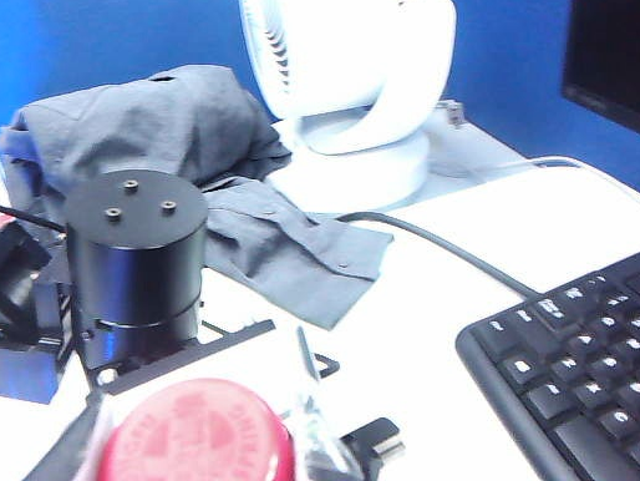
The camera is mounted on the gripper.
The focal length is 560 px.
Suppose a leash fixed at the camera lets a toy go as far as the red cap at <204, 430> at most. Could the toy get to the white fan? no
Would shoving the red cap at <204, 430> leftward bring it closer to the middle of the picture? no
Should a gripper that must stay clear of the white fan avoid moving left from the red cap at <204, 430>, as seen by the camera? no
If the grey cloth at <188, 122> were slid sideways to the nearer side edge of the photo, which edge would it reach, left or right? left
